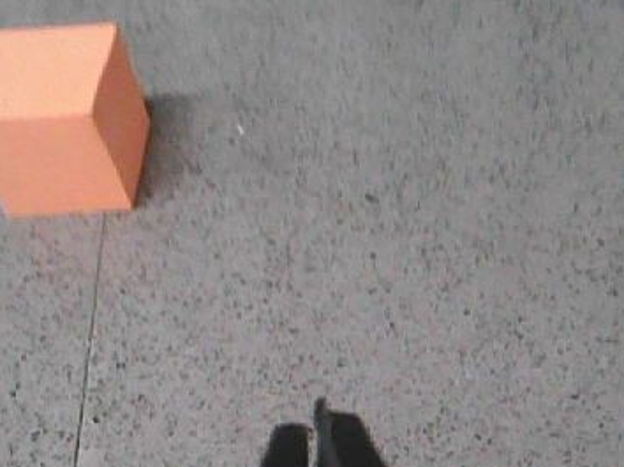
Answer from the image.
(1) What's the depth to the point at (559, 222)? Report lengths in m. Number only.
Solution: 0.376
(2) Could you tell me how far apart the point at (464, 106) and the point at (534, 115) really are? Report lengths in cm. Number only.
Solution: 3.4
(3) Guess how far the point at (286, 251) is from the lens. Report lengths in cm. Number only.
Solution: 38.0
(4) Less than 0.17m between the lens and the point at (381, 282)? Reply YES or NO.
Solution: NO
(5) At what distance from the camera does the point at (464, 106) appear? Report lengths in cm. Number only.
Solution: 42.6
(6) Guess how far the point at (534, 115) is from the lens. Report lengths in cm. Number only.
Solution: 41.8
